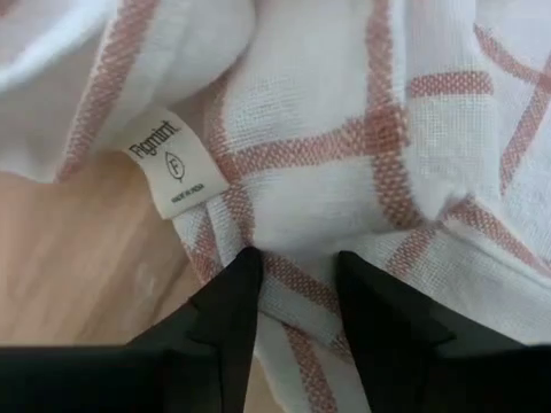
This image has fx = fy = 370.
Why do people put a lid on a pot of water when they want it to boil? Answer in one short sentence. The lid traps heat so the water boils faster.
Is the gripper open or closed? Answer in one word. Open
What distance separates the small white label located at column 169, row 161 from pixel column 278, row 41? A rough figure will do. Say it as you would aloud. Two inches
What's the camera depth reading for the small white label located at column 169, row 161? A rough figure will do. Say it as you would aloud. Four inches
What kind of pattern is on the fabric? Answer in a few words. Reddish-brown crossing stripes
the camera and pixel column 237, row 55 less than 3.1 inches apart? No
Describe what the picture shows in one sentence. Two black gripper fingers are positioned over a crumpled white cloth with reddish stripes and a small tag, lying on a light brown surface.
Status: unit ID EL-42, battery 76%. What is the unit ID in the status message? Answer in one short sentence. The unit ID is EL-42.
